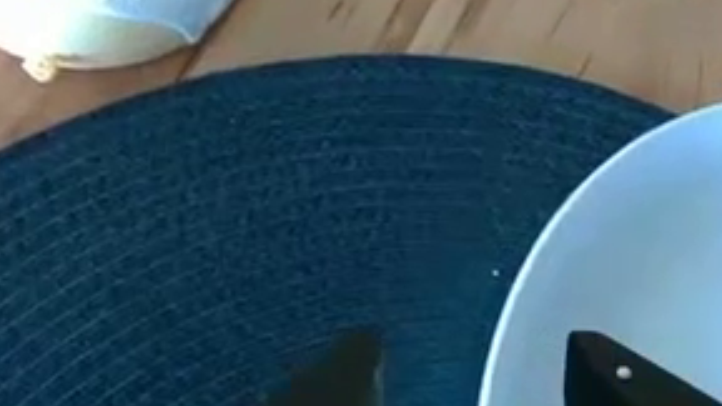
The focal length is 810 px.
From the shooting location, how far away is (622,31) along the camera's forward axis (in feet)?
0.776

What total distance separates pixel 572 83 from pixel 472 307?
0.072 m

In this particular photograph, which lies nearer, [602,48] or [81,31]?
[81,31]

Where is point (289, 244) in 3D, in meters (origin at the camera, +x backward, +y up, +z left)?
(-0.197, -0.010, 0.017)

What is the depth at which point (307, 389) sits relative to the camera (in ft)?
0.274

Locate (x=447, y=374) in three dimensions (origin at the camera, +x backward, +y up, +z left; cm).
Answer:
(-19.2, -4.1, -2.1)

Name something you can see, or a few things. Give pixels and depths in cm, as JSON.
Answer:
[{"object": "dark mat", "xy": [63, 324], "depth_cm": 18.2}]

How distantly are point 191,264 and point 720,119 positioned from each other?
0.136 metres

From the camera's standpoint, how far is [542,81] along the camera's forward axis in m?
0.223

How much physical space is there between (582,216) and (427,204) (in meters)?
0.039

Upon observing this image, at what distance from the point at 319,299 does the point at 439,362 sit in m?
0.032

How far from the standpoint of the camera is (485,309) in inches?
7.82

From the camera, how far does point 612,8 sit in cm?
23.9

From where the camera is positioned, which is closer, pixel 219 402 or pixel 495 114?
pixel 219 402

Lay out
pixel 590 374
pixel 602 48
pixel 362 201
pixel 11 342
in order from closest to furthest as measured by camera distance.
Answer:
pixel 590 374 → pixel 11 342 → pixel 362 201 → pixel 602 48

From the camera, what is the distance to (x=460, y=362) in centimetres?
19.3

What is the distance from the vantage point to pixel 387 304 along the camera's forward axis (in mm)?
195

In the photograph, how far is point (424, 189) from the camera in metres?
0.207
